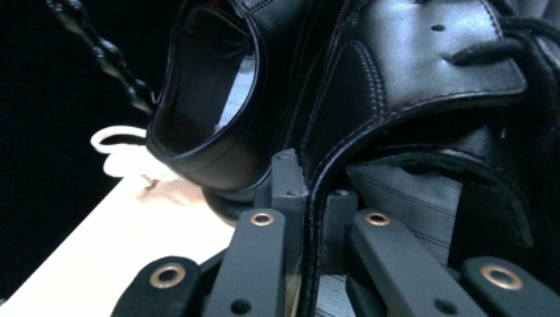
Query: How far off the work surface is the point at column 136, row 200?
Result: 0.000 m
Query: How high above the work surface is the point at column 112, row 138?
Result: 0.095 m
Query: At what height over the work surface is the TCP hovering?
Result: 0.195 m
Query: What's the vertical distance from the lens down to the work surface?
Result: 0.283 m
